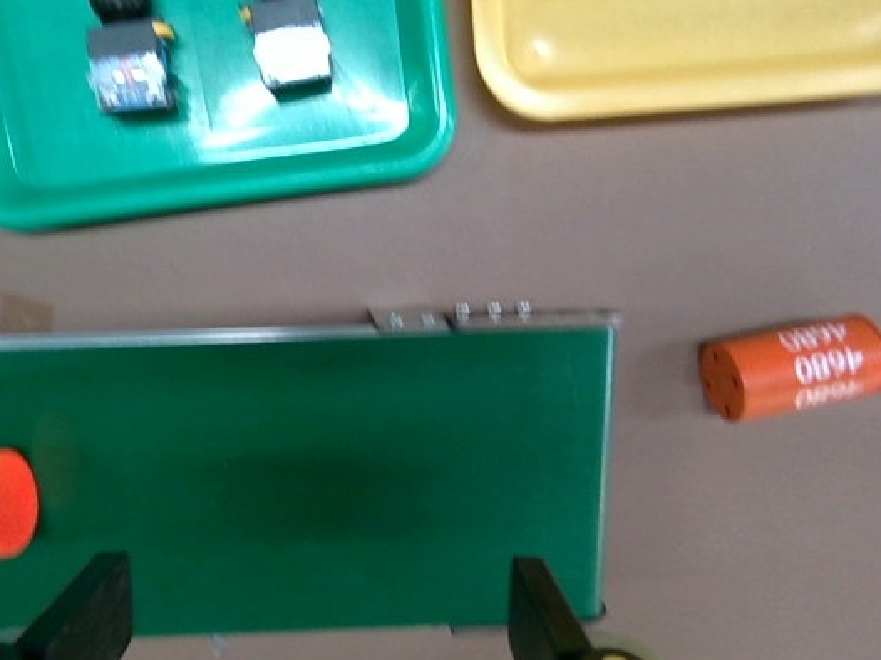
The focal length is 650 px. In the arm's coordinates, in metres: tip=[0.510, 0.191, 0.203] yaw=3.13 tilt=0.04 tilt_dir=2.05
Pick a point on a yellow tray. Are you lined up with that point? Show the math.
Yellow tray: at (684, 36)
Going straight down, the gripper lands at: (337, 423)
Error right in the image ≈ 0.185 m
Error up in the image ≈ 0.189 m
Image right, in the arm's axes = (cos(yaw), sin(yaw)) = (cos(3.13), sin(3.13)) = (-1.000, 0.012)
Image up, in the arm's axes = (-sin(yaw), cos(yaw)) = (-0.012, -1.000)
Move = error right · image right + error up · image up = 0.185 · (-1.000, 0.012) + 0.189 · (-0.012, -1.000) = (-0.187, -0.187) m
New position = tip + move = (0.510, 0.191) + (-0.187, -0.187) = (0.323, 0.004) m
Length of the move = √((-0.187)² + (-0.187)²) = 0.264 m
Lined up (within 0.02 m)? 0.264 ≥ 0.02, so no
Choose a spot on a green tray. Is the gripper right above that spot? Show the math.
Green tray: at (200, 168)
Going straight down, the gripper lands at: (337, 423)
Error right in the image ≈ -0.072 m
Error up in the image ≈ 0.122 m
Image right, in the arm's axes = (cos(yaw), sin(yaw)) = (cos(3.13), sin(3.13)) = (-1.000, 0.012)
Image up, in the arm's axes = (-sin(yaw), cos(yaw)) = (-0.012, -1.000)
Move = error right · image right + error up · image up = -0.072 · (-1.000, 0.012) + 0.122 · (-0.012, -1.000) = (0.071, -0.123) m
New position = tip + move = (0.510, 0.191) + (0.071, -0.123) = (0.581, 0.068) m
Length of the move = √(0.071² + (-0.123)²) = 0.142 m
Lined up (within 0.02 m)? 0.142 ≥ 0.02, so no
